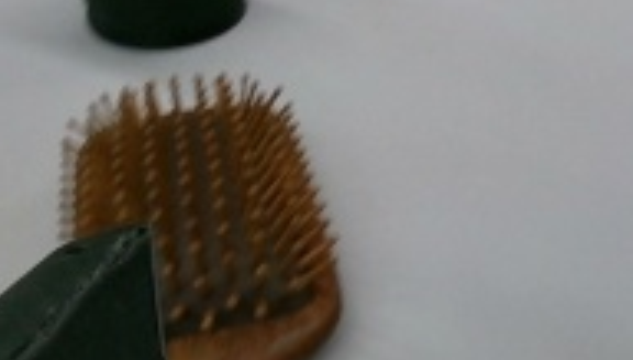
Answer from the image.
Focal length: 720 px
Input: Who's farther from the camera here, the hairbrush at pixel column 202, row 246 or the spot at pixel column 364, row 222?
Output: the spot at pixel column 364, row 222
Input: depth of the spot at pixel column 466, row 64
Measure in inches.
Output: 13.6 in
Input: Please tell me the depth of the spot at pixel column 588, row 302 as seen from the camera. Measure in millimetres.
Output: 230 mm
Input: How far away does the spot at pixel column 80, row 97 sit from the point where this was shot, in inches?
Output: 13.3 in
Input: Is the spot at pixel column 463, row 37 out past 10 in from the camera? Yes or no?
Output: yes
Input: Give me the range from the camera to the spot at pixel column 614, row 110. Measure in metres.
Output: 0.308 m
